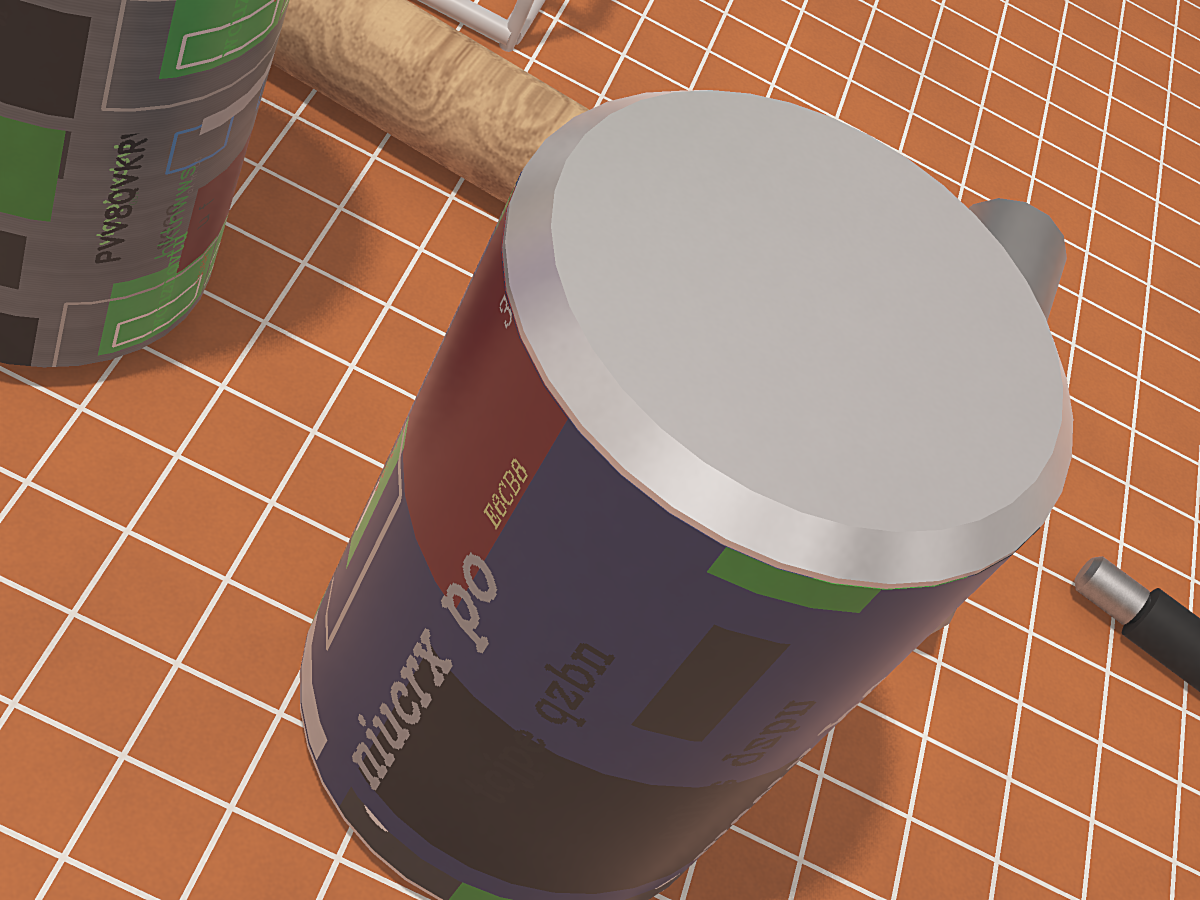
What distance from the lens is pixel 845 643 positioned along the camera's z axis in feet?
0.616

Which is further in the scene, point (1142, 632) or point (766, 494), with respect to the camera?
point (1142, 632)

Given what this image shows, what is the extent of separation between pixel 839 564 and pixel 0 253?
0.145m

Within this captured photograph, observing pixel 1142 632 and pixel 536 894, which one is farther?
pixel 1142 632

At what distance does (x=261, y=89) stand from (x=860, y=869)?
162mm

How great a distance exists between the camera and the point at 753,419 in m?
0.179

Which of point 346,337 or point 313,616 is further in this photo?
point 346,337

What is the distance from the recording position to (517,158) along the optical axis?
32.8 cm

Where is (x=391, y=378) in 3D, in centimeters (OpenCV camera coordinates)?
(-3.9, -1.3, 30.8)

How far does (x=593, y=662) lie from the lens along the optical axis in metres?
0.195

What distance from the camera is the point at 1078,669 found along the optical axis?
329mm

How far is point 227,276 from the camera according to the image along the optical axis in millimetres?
308

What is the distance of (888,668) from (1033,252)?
0.587 ft

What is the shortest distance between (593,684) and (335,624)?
5.8 centimetres

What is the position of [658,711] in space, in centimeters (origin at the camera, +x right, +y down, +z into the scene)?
(0.7, 3.1, 19.9)

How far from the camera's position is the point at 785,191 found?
203 mm

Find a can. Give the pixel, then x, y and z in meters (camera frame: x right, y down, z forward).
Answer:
[674, 496], at (0.008, 0.005, 0.173)

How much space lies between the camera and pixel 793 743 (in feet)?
0.700
